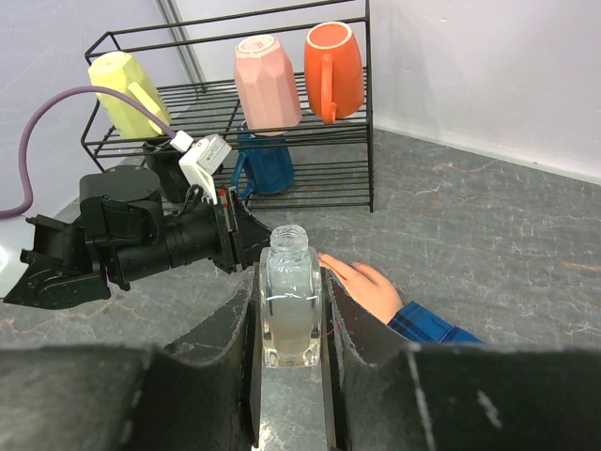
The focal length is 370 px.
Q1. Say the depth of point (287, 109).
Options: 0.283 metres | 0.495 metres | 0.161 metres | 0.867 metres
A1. 0.495 metres

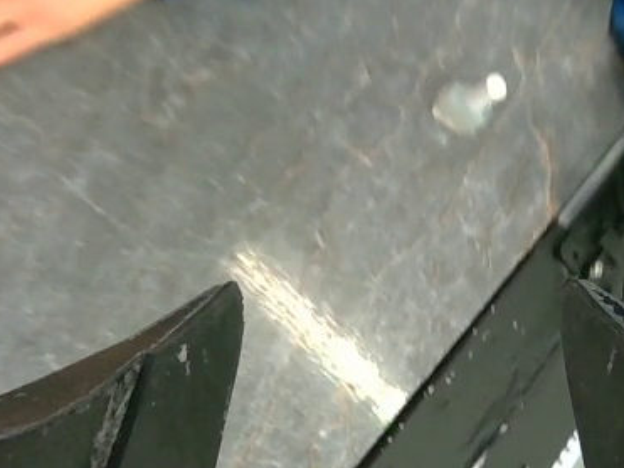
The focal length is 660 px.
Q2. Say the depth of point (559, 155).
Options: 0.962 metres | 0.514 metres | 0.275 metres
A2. 0.514 metres

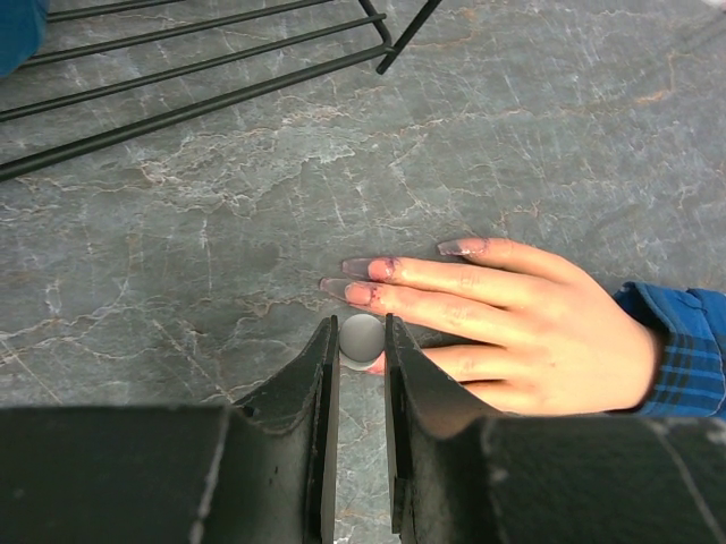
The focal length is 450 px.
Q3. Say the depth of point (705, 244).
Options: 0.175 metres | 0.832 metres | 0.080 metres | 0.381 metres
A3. 0.381 metres

